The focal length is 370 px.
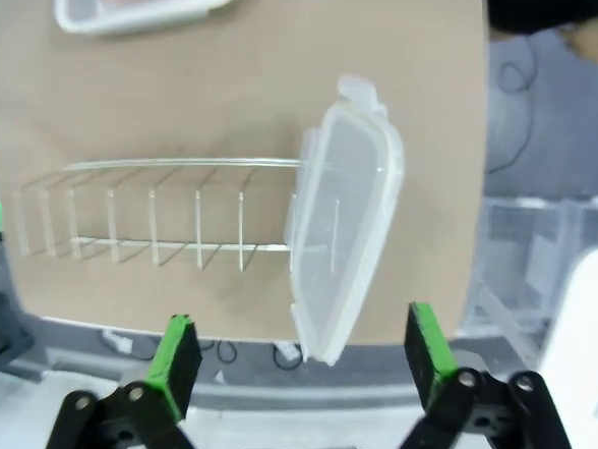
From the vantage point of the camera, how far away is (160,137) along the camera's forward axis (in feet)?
1.174

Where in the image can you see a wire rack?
(154, 224)

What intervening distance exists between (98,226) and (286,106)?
25.3cm

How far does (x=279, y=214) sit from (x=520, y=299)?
1386 millimetres

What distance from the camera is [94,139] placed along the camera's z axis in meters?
0.359

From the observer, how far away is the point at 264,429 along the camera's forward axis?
1421 mm

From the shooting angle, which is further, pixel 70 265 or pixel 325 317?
pixel 70 265

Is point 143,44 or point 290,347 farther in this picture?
point 290,347

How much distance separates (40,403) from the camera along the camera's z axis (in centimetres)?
133.3

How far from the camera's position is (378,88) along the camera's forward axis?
0.338 meters

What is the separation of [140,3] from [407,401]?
5.682ft

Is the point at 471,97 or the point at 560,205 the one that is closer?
the point at 471,97

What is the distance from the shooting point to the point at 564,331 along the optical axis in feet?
1.368

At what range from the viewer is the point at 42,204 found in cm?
38.3

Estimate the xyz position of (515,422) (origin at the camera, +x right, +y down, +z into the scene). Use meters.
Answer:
(0.058, 0.053, 0.078)

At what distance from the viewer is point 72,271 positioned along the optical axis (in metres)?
0.407

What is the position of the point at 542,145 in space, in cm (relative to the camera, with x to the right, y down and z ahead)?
(92.5, -30.5, 117.7)

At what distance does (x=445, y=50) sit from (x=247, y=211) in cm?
26.2

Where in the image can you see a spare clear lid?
[341,234]
